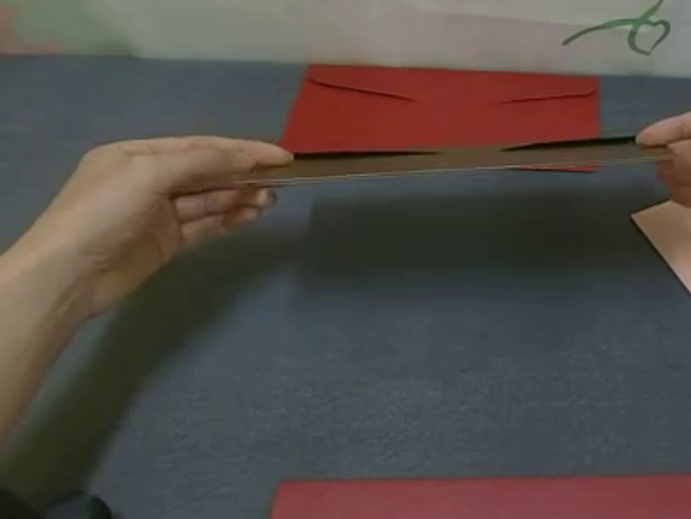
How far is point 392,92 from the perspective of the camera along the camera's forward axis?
64.6 centimetres

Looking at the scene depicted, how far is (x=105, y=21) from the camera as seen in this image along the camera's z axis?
2.245 ft

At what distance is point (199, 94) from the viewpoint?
2.216ft

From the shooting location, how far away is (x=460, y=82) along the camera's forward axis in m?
0.633

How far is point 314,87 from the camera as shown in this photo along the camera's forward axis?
25.69 inches

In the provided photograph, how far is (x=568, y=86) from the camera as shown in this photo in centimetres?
61.3

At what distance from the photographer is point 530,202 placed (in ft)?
1.788

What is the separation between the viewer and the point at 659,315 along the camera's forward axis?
18.82 inches

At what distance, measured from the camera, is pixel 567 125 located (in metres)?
0.599
